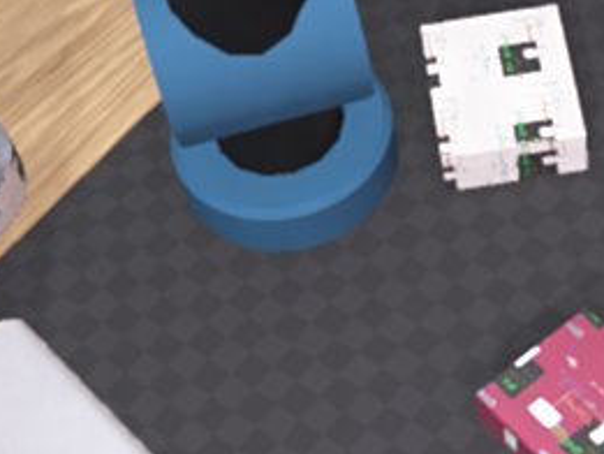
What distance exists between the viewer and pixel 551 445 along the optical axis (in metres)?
0.660

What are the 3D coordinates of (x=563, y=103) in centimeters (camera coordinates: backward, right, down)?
(-76.3, 13.3, -6.3)

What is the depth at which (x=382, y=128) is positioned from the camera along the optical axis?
76.7 cm

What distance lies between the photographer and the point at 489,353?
72.2cm

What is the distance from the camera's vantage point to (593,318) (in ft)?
2.277

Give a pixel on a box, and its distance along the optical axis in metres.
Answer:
(593, 420), 0.664 metres

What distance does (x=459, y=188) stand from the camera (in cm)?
77.9

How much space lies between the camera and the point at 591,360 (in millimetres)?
682

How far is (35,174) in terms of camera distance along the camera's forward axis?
2.737ft

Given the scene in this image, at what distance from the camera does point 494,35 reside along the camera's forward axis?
796 millimetres
